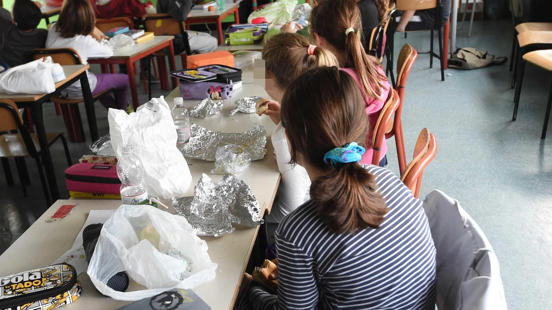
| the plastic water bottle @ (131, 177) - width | 7 cm |
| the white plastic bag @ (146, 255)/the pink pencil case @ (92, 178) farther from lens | The pink pencil case |
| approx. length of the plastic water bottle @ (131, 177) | 18 cm |
